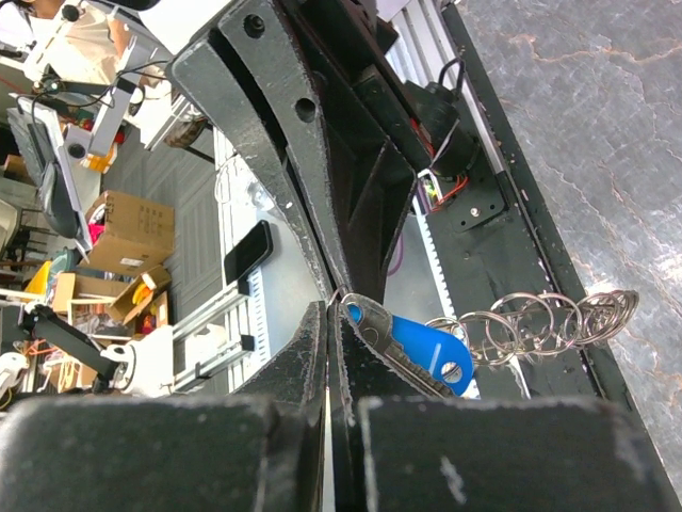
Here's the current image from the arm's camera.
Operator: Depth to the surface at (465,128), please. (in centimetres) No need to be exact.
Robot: 60 centimetres
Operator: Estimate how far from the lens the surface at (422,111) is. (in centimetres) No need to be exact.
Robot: 48 centimetres
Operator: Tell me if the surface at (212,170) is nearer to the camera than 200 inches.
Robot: yes
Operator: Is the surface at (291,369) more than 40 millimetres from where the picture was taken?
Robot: yes
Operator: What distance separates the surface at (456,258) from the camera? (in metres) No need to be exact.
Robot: 0.56 metres
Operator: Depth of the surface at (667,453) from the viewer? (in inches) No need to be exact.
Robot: 15 inches
